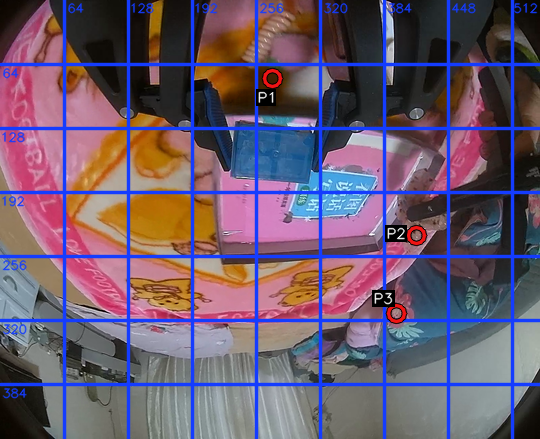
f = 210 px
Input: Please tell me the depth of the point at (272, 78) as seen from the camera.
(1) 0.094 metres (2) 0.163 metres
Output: (2) 0.163 metres
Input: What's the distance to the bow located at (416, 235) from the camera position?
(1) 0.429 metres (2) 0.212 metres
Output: (2) 0.212 metres
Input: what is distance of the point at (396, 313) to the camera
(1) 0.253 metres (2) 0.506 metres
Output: (2) 0.506 metres
